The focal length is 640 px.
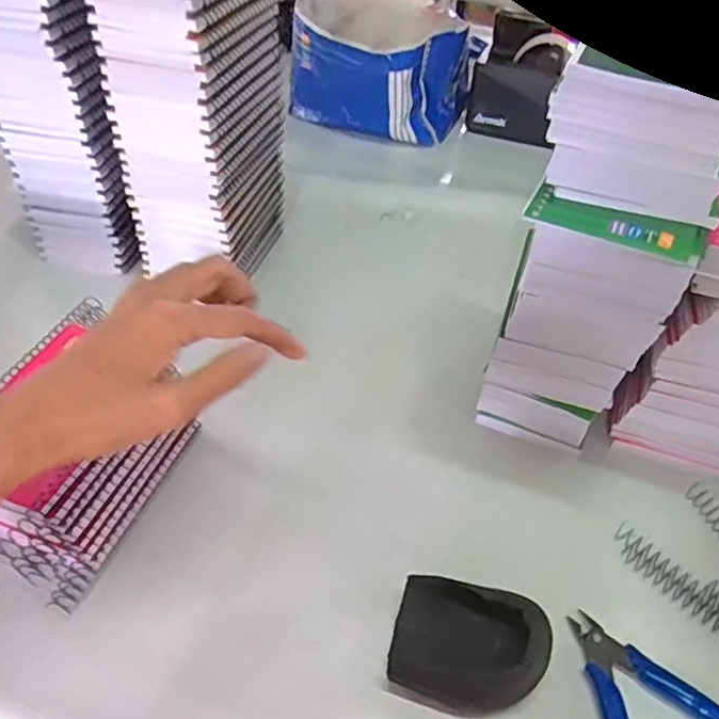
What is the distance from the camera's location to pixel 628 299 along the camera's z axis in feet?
1.221

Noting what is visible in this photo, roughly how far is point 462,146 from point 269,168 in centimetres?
31.1

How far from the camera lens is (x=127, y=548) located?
0.417 meters

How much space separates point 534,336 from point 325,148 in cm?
46.7

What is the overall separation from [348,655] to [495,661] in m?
0.082

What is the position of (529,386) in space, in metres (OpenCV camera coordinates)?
(0.115, 0.018, 0.435)

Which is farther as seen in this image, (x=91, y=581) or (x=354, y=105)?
(x=354, y=105)

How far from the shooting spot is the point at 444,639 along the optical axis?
1.192ft

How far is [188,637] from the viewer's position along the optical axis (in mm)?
374

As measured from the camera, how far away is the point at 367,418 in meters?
0.492

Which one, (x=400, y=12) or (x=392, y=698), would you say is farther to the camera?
(x=400, y=12)

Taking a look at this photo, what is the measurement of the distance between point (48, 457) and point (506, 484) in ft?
0.977

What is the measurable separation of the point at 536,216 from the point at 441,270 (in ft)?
1.009

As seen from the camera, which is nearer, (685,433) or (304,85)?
(685,433)

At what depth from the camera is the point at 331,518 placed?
17.00 inches

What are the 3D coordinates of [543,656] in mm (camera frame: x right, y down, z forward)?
(101, 163, 354)

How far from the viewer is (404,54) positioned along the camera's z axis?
0.701 m

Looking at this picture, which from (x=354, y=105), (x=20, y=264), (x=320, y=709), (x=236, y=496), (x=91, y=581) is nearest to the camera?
(x=320, y=709)

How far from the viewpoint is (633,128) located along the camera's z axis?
0.300 meters

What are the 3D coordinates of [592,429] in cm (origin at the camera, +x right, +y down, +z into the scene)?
(17.3, 5.2, 47.8)

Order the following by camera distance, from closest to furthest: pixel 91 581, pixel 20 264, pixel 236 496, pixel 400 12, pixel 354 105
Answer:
pixel 91 581
pixel 236 496
pixel 20 264
pixel 354 105
pixel 400 12

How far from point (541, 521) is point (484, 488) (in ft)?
0.143

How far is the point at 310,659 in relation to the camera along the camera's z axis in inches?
14.47
